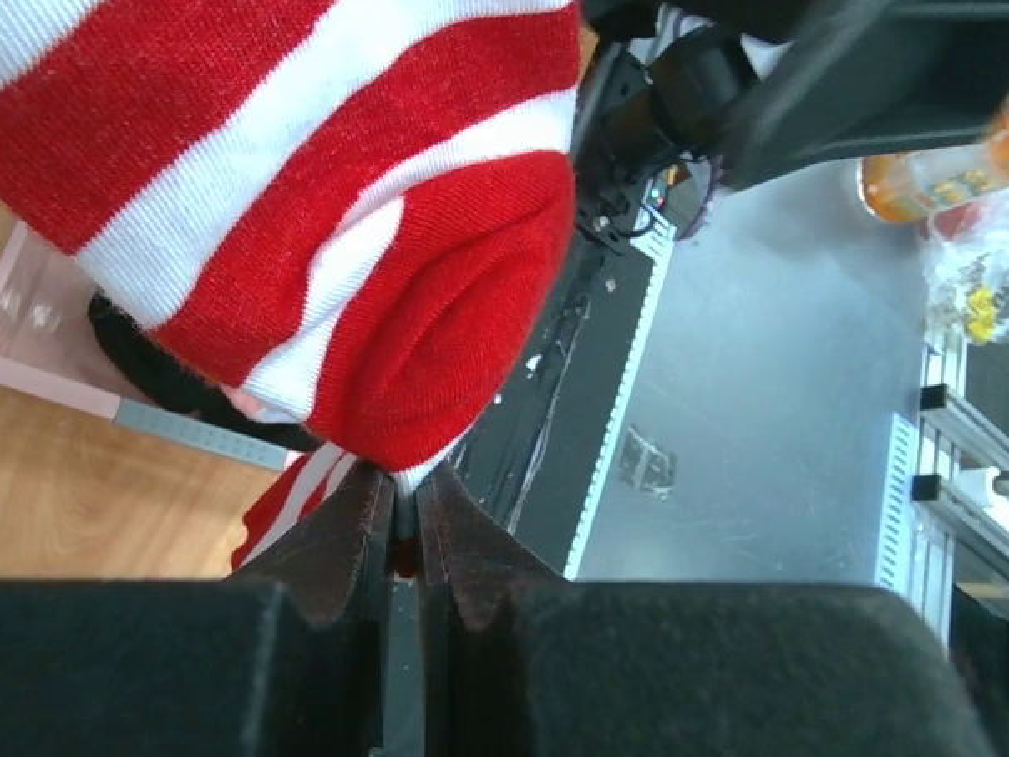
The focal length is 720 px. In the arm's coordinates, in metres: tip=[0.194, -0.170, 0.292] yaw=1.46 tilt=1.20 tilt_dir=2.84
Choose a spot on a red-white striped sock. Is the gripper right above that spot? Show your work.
Red-white striped sock: at (268, 126)
Going straight down, the gripper lands at: (181, 524)
Error right in the image ~ -0.048 m (measured parallel to the ground, though from here the point appears right of the landing spot)
Error up in the image ~ 0.026 m
Image right, in the arm's axes = (cos(yaw), sin(yaw)) = (cos(1.46), sin(1.46)) = (0.111, 0.994)
Image up, in the arm's axes = (-sin(yaw), cos(yaw)) = (-0.994, 0.111)
Move = error right * image right + error up * image up = -0.048 * (0.111, 0.994) + 0.026 * (-0.994, 0.111) = (-0.031, -0.045) m
Goal = tip + move = (0.194, -0.170) + (-0.031, -0.045) = (0.163, -0.215) m
Distance to move = sqrt((-0.031)**2 + (-0.045)**2) = 0.055 m
Lined up (within 0.02 m)? 0.055 >= 0.02, so no
